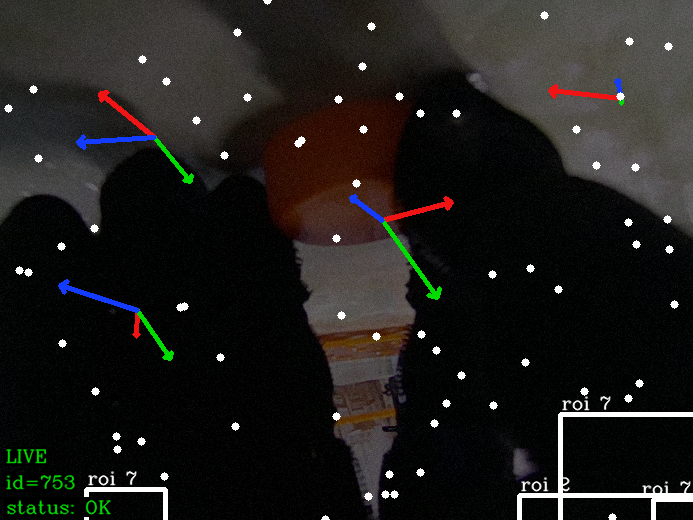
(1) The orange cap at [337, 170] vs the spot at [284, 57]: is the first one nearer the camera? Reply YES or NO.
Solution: NO
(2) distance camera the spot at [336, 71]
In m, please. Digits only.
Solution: 0.078
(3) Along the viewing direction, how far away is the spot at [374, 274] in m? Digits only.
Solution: 0.201
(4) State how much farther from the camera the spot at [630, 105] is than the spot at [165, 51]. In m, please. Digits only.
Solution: 0.039
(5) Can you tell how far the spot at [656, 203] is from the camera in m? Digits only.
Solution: 0.172
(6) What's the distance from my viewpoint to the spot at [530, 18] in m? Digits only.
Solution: 0.075
